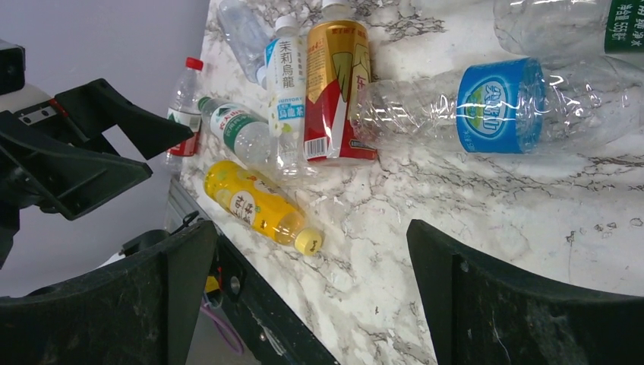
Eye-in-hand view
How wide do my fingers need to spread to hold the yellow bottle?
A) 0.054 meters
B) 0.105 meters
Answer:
A) 0.054 meters
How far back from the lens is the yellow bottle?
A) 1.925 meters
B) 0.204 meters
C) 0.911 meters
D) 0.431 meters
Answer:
D) 0.431 meters
